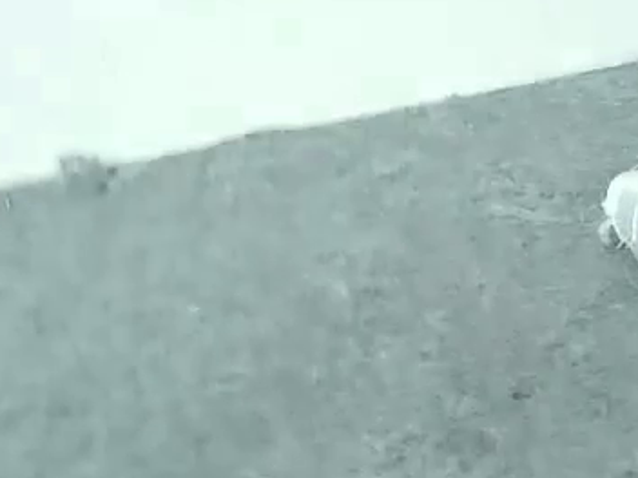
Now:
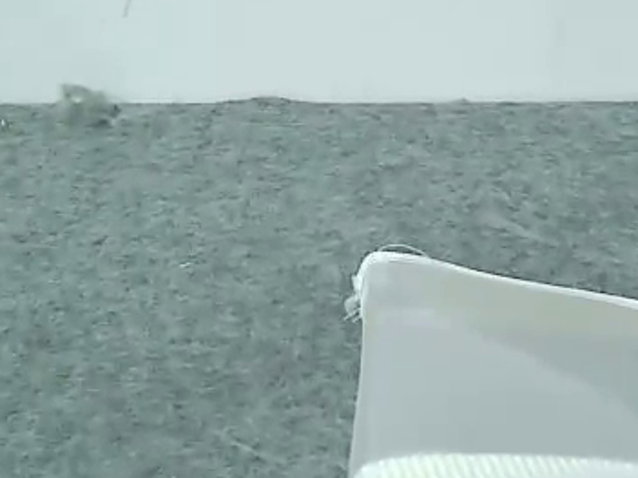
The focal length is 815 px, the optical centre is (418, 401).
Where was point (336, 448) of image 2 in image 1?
[366, 467]
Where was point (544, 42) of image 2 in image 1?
[526, 21]
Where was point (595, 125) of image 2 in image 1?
[593, 94]
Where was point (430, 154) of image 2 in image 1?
[427, 155]
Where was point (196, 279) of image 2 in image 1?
[207, 323]
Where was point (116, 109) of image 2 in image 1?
[113, 171]
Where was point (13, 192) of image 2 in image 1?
[22, 270]
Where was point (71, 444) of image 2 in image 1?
out of view
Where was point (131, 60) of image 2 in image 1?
[121, 121]
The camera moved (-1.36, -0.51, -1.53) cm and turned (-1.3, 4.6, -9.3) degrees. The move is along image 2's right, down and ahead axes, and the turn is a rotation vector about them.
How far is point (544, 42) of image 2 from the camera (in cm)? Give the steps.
In image 1: (526, 21)
Lens distortion: small
With the camera's turn undone = (526, 21) rotated by (1.3, -4.6, 9.3) degrees = (522, 20)
Parallax in x = 522 - 544 = -22 px
Pixels from centre = 522 - 418 = 104 px
Depth = (focal length × move right - pixels from centre × move ahead) / parallax = (815 × (-1.36) - 104 × (-1.53)) / (-22) = (-1108.4 - (-159.12)) / (-22) = -949.28 / (-22) = 43.1 cm
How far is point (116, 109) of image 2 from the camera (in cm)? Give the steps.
In image 1: (113, 171)
Lens distortion: small
With the camera's turn undone = (113, 171) rotated by (1.3, -4.6, 9.3) degrees = (79, 89)
Parallax in x = 79 - 116 = -37 px
Pixels from centre = 79 - 418 = -339 px
Depth = (focal length × move right - pixels from centre × move ahead) / parallax = (815 × (-1.36) - (-339) × (-1.53)) / (-37) = (-1108.4 - 518.67) / (-37) = -1627.07 / (-37) = 44.0 cm
